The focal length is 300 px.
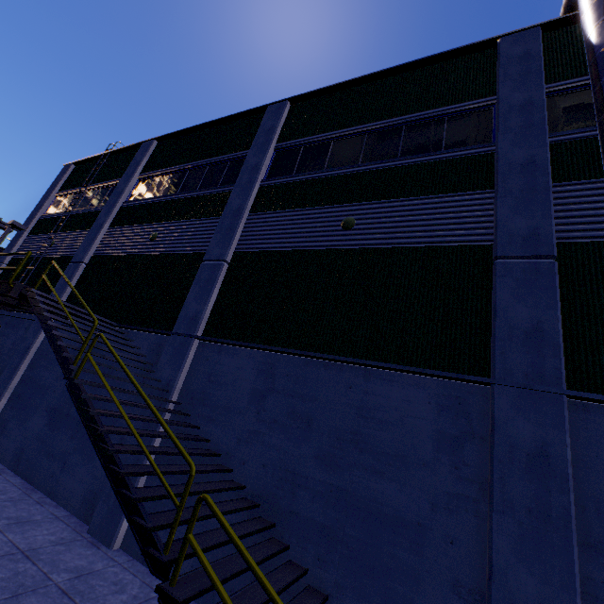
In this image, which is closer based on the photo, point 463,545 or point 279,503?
point 463,545

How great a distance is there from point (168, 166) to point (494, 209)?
13.6 meters

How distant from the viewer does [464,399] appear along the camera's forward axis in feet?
17.6

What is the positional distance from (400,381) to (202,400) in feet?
15.9

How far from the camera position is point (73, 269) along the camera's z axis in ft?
42.6

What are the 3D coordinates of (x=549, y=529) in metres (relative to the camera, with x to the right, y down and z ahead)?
(3.39, 3.12, 4.13)

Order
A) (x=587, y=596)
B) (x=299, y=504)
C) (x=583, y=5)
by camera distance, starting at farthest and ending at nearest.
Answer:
(x=583, y=5) → (x=299, y=504) → (x=587, y=596)

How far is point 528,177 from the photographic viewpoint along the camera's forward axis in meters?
6.47

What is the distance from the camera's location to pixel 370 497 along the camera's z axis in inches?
208

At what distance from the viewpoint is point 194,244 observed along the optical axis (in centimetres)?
1060

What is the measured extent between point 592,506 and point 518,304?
309cm

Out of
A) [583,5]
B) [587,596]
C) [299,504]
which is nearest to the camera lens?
[587,596]

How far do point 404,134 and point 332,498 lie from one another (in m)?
9.61

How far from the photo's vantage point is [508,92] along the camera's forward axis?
7.70 meters

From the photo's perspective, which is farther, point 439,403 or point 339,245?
point 339,245

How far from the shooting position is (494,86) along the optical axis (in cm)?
825

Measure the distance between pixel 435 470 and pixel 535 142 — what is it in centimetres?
729

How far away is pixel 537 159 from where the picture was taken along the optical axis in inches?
259

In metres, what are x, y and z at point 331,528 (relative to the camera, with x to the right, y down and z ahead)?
(0.52, 3.99, 5.33)

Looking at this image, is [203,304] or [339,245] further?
[203,304]

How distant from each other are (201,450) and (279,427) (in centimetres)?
177

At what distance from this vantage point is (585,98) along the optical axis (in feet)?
23.4

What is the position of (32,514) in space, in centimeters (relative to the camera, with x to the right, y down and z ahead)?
(-641, 506, 718)
